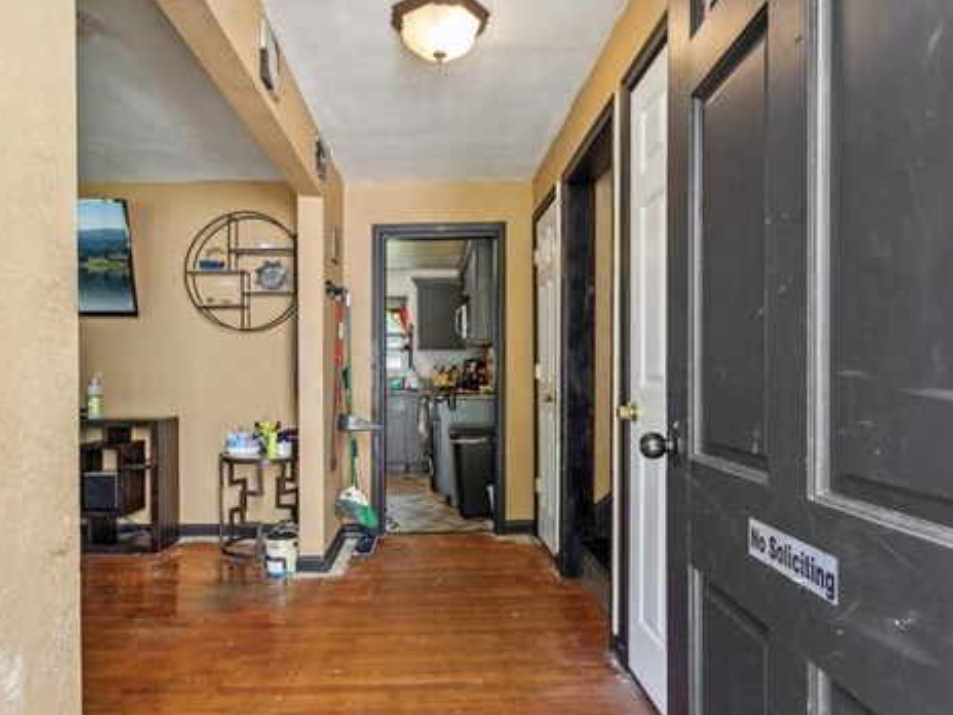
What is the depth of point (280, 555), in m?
3.135
